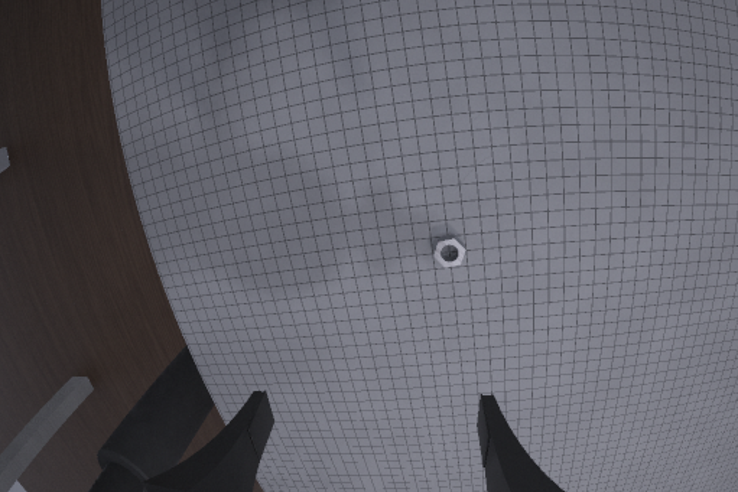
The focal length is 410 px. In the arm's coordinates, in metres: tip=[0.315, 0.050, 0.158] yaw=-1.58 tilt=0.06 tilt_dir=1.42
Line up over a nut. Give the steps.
Nut: at (452, 258)
Going straight down, the gripper lands at: (405, 267)
Offset right in the picture ≈ 0.028 m
Offset up in the picture ≈ 0.008 m
Picture right, in the arm's axes = (cos(yaw), sin(yaw)) = (cos(-1.58), sin(-1.58)) = (-0.009, -1.000)
Picture up, in the arm's axes = (-sin(yaw), cos(yaw)) = (1.000, -0.009)
Move = offset right * picture right + offset up * picture up = 0.028 * (-0.009, -1.000) + 0.008 * (1.000, -0.009) = (0.008, -0.028) m
New position = tip + move = (0.315, 0.050) + (0.008, -0.028) = (0.323, 0.022) m
Length of the move = sqrt(0.008^2 + (-0.028)^2) = 0.029 m
Lined up before the move (within 0.02 m)? 0.029 >= 0.02, so no
